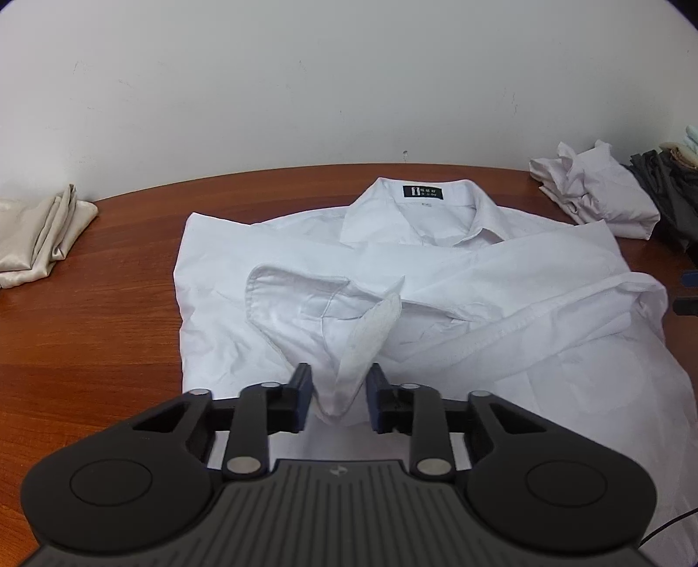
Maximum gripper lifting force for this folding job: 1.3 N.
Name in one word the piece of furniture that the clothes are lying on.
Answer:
Table
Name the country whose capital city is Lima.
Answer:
Lima is the capital of Peru.
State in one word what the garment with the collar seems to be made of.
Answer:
Fabric
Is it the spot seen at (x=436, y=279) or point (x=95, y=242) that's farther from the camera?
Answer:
point (x=95, y=242)
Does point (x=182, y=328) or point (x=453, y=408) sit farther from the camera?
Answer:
point (x=182, y=328)
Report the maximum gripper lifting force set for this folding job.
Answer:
The maximum gripper lifting force is set to 1.3 N.
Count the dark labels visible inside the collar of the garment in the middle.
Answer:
One label
